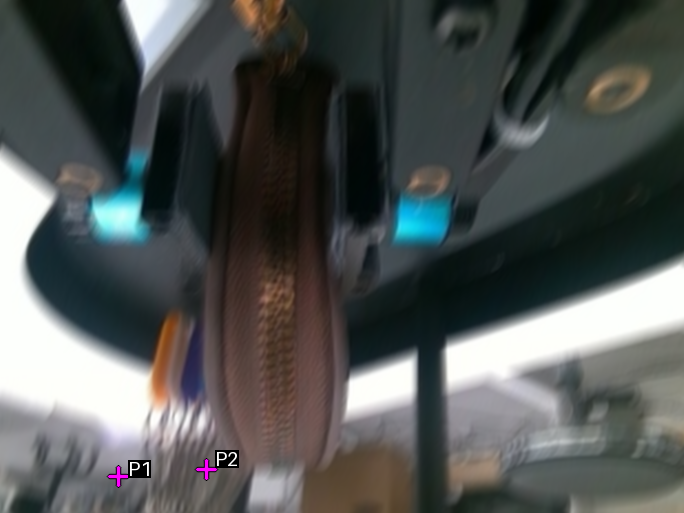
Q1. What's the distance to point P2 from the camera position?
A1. 19.9 centimetres

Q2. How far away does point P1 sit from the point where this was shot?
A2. 330.3 centimetres

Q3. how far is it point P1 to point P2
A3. 375.7 centimetres

